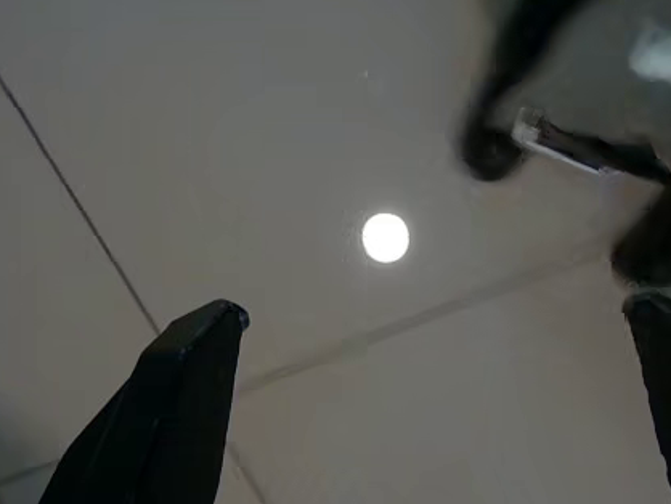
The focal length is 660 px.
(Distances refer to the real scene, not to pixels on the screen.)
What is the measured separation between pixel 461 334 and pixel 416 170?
0.558ft

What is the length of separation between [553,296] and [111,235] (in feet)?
1.420

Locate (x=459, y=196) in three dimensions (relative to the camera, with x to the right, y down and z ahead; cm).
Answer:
(11.6, -5.2, 60.4)

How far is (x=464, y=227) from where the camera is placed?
614 mm

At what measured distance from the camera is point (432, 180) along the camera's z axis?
23.65 inches

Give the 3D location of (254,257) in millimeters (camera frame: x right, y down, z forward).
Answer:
(-78, 5, 646)

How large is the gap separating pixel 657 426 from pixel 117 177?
0.590 m

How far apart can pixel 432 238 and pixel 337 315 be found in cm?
12.1

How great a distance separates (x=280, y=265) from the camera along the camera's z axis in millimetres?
641

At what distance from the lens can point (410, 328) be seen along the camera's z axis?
25.15 inches

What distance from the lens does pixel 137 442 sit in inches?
2.92

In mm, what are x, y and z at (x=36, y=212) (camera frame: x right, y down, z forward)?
(-284, -38, 639)

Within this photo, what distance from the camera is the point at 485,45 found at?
568 millimetres

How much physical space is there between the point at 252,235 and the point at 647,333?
21.65 inches

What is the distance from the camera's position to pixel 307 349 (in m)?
0.666

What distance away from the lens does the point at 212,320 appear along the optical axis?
9.8 cm

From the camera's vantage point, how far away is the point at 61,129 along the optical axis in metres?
0.611

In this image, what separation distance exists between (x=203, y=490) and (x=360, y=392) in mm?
580
